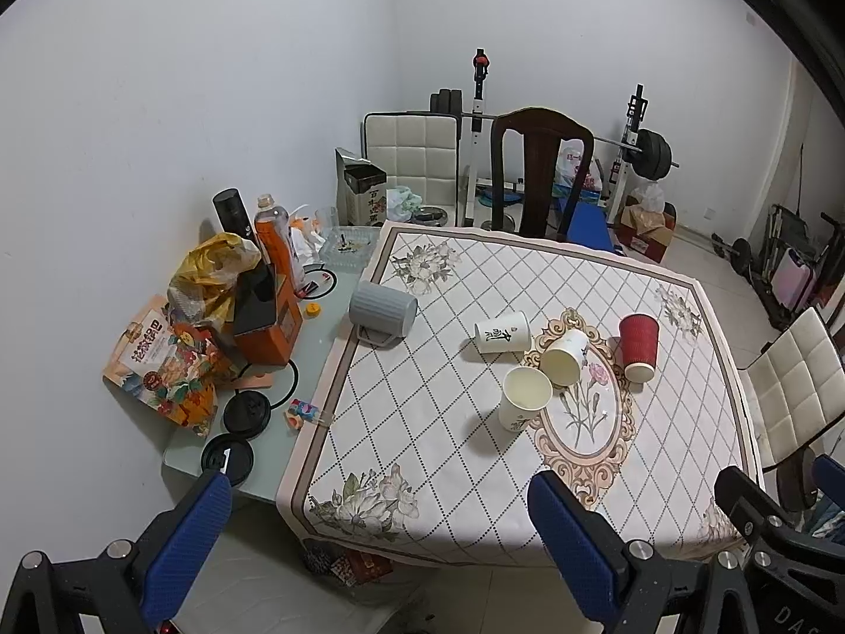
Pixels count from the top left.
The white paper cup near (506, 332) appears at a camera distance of 22 in.
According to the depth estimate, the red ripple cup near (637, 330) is 21 in from the camera.
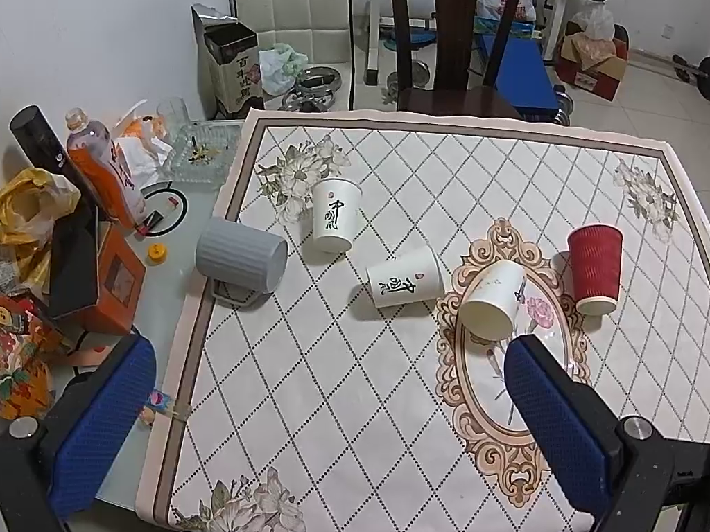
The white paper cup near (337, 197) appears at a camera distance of 23 in.
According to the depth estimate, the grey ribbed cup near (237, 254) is 20 in from the camera.
